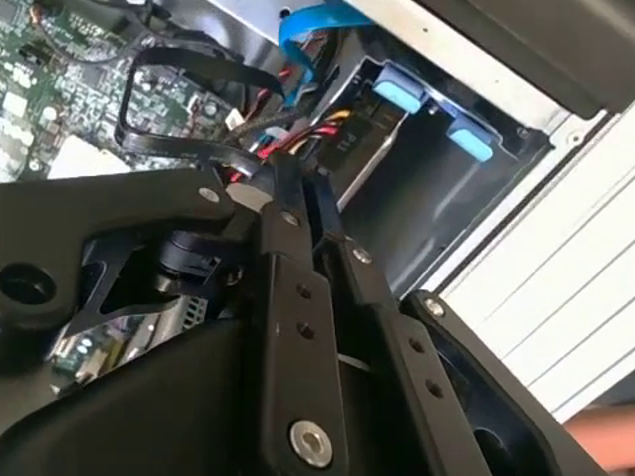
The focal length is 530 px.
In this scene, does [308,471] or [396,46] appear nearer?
[308,471]

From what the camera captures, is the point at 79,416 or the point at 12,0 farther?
the point at 12,0

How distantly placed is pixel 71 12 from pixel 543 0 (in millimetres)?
260

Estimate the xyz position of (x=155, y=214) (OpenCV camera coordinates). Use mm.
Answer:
(-30, -5, 97)

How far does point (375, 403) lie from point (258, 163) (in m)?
0.086

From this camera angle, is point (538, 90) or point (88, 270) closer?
point (88, 270)

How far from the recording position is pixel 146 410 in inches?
2.65

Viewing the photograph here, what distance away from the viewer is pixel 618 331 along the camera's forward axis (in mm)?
434

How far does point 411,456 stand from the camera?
77 mm

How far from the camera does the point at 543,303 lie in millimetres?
419

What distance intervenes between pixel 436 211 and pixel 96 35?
0.221 metres

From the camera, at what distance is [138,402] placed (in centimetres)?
6.8

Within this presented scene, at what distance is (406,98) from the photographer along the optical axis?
0.173 meters

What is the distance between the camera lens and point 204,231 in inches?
4.28

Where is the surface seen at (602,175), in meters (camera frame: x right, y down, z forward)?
(0.189, -0.042, 0.363)

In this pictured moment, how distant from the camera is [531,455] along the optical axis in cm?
9.4

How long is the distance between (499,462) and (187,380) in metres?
0.059

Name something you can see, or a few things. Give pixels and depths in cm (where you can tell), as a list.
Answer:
- blue flat cable [312,22]
- disk [366,134]: 18.8 cm
